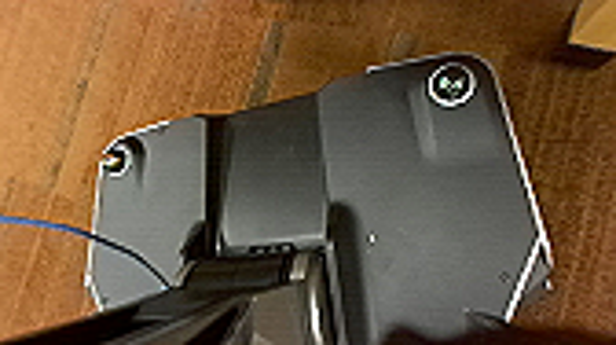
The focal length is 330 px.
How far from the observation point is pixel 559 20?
0.62 m

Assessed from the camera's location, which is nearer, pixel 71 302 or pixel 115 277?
pixel 115 277

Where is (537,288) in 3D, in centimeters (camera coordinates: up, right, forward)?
(-12.3, 24.4, 35.1)

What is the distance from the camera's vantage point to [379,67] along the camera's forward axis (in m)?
0.46

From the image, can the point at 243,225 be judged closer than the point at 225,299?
No

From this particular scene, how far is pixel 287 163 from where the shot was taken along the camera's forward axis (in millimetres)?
496

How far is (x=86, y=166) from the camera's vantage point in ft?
3.17

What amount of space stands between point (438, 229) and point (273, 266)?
0.638 ft

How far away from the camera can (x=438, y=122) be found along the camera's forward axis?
1.351 feet

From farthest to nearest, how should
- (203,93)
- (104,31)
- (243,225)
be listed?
(104,31), (203,93), (243,225)

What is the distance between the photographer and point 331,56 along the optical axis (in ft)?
2.52

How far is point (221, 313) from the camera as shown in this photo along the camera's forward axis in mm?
174

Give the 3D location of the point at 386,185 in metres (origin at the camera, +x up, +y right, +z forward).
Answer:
(-0.016, 0.099, 0.414)

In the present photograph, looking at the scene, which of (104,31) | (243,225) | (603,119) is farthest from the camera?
(104,31)

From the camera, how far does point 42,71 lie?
108.9 cm

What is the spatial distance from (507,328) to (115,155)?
61.1cm

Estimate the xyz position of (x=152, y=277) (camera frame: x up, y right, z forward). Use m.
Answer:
(-0.158, -0.234, 0.500)

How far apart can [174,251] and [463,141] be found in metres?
0.43

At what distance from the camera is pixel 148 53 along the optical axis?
3.114 ft

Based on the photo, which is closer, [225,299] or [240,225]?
[225,299]

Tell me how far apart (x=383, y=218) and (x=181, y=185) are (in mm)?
312

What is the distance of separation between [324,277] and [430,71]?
288 millimetres
